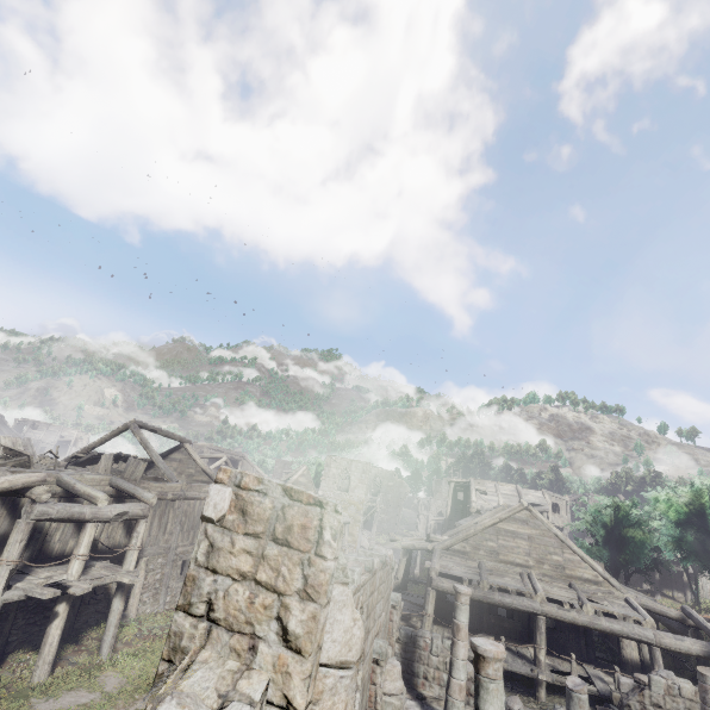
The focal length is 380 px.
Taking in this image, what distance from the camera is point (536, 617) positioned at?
53.4 ft

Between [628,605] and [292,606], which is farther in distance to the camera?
[628,605]

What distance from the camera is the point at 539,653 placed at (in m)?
15.7

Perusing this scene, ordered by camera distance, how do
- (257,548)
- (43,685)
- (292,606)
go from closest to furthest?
(292,606), (257,548), (43,685)

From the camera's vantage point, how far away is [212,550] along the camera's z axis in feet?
11.4

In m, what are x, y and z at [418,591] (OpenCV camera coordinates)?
(5.88, 22.07, 35.69)

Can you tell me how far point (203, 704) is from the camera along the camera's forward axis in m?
2.64

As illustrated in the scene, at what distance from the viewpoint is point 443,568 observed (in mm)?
18278

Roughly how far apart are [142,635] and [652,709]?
1881 centimetres

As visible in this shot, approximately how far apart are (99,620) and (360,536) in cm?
3778

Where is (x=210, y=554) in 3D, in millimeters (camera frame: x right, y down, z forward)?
(-1313, 1826, 3475)

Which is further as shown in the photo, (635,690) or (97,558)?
(97,558)

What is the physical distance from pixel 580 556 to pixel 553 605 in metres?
3.40

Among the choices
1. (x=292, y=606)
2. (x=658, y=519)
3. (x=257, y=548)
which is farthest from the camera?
(x=658, y=519)

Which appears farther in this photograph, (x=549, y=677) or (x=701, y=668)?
(x=549, y=677)

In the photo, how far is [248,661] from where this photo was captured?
10.2 ft

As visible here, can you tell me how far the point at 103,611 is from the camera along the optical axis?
15.8 meters

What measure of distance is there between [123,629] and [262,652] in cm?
1673

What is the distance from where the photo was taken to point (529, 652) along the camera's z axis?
55.7 feet

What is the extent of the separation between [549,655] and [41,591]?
20.0 m

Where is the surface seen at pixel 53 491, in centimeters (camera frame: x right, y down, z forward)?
(-1102, 505, 1392)

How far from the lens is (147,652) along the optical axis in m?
13.9

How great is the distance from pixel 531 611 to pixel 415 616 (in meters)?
5.53
